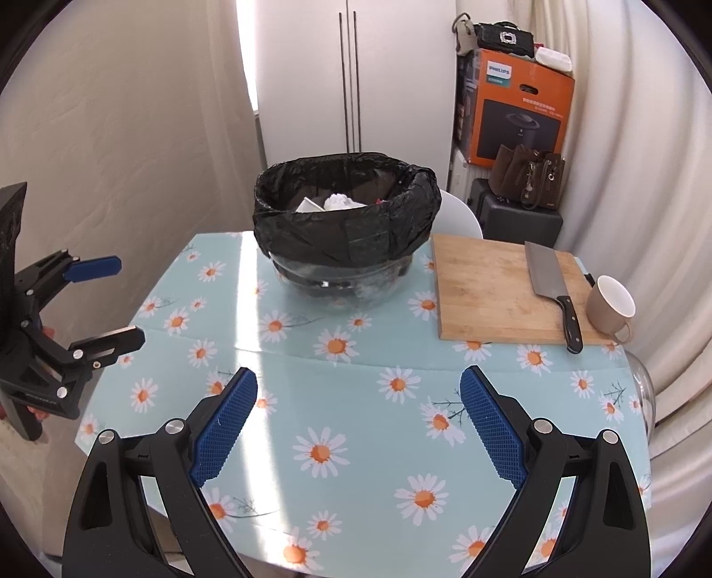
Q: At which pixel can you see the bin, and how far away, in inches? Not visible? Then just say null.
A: column 347, row 231, 11.7 inches
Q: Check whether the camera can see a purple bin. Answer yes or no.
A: no
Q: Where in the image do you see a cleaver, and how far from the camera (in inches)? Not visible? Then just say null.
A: column 549, row 285, 16.4 inches
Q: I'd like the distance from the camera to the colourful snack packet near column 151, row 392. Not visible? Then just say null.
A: null
